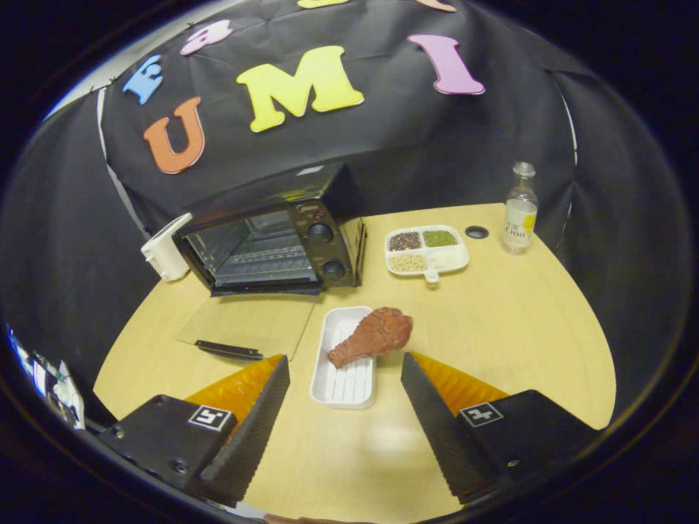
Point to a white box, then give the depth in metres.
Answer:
(166, 251), 0.556 metres

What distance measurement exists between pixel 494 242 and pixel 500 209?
173 mm

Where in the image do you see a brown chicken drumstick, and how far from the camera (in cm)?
[374, 336], 24.3 cm

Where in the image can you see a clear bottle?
[520,211]

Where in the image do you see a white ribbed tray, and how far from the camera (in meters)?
(343,375), 0.268 meters

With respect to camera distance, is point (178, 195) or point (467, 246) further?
point (178, 195)

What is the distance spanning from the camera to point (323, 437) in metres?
0.205

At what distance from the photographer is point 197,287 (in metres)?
0.547

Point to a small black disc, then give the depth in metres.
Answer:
(476, 232), 0.467 metres

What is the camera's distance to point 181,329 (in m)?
0.415

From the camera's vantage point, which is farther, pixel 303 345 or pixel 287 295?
pixel 287 295

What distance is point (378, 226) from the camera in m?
0.585

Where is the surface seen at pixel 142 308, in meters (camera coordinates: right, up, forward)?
(-0.654, -0.158, 0.524)

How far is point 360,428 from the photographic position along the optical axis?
21.1 centimetres

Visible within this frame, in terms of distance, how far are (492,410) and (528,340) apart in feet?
0.903

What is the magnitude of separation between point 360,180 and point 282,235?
0.290 metres

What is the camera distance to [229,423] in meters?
0.059

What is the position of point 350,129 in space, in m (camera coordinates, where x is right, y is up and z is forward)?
(0.005, 0.417, 0.561)

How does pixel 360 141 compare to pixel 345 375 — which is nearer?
pixel 345 375

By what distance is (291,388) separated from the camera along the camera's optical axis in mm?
273

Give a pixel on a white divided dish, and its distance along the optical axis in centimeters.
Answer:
(448, 256), 40.8 centimeters

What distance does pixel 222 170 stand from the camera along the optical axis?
2.133 feet

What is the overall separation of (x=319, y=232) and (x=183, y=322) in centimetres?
41.4
